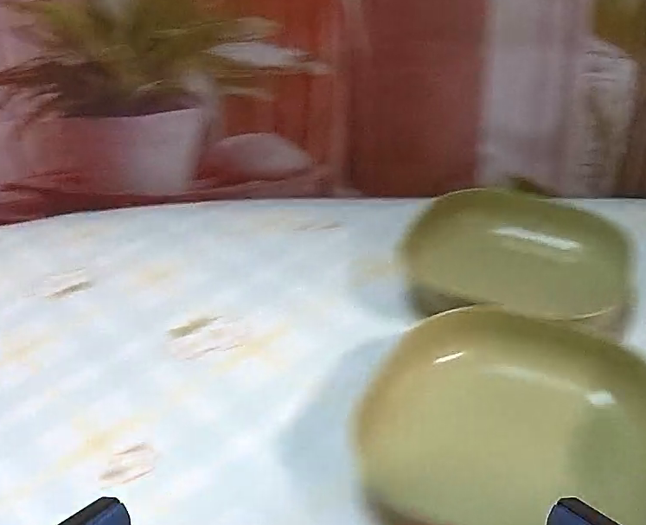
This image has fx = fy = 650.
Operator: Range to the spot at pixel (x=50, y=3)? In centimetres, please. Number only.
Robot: 49.2
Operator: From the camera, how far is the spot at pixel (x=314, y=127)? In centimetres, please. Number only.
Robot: 56.2
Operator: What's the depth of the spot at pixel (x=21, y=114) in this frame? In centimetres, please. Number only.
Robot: 55.0
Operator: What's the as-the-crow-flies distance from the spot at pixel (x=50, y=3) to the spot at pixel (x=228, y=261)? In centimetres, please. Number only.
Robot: 28.8
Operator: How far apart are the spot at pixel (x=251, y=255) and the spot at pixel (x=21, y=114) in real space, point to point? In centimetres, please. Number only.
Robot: 29.1
